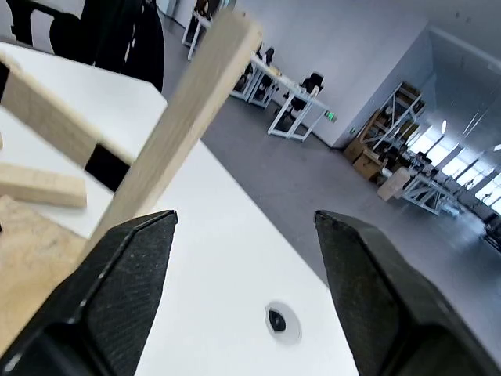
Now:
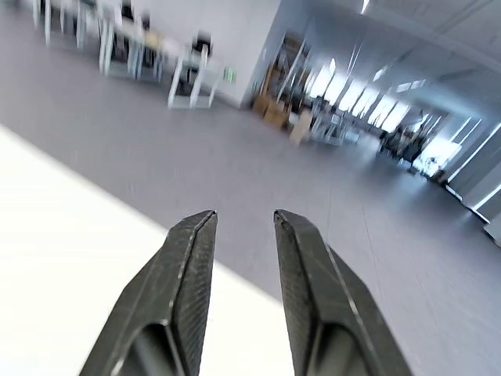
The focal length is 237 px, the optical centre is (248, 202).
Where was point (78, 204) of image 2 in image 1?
[235, 195]
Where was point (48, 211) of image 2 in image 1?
[217, 194]
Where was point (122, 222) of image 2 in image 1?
[265, 222]
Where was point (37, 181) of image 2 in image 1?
[209, 168]
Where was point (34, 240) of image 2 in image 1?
[208, 213]
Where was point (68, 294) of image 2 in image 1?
[231, 267]
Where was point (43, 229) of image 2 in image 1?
[214, 207]
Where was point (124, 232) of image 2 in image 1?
[266, 230]
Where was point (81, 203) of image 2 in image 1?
[236, 195]
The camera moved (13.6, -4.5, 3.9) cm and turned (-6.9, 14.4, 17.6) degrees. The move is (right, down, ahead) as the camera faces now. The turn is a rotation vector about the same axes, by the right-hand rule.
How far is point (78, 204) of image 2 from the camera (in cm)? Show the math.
Match in image 1: (235, 195)
Lens distortion: small
With the camera's turn undone = (235, 195) rotated by (6.9, -14.4, -17.6) degrees = (167, 179)
Shift in x = 167 - 78 = 89 px
Pixels from centre = 167 - 248 = -81 px
Depth = (focal length * move right - pixels from centre * move ahead) / shift = (237 * 13.6 - (-81) * 3.9) / 89 = (3223.2 - (-315.9)) / 89 = 3539.1 / 89 = 39.8 cm
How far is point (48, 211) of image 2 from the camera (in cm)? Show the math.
Match in image 1: (217, 194)
Lens distortion: small
With the camera's turn undone = (217, 194) rotated by (6.9, -14.4, -17.6) degrees = (148, 184)
Shift in x = 148 - 48 = 100 px
Pixels from centre = 148 - 248 = -100 px
Depth = (focal length * move right - pixels from centre * move ahead) / shift = (237 * 13.6 - (-100) * 3.9) / 100 = (3223.2 - (-390)) / 100 = 3613.2 / 100 = 36.1 cm
